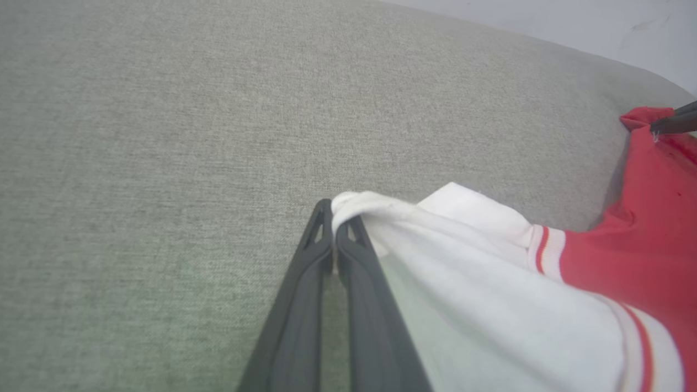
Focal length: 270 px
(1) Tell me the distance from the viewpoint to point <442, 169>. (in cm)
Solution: 17.0 centimeters
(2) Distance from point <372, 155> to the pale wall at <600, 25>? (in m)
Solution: 0.760 meters
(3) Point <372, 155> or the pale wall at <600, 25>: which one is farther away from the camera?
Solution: the pale wall at <600, 25>
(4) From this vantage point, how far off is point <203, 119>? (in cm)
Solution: 15.3 centimeters
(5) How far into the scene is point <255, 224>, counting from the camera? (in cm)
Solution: 12.9 centimeters
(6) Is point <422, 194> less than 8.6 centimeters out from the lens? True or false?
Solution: false
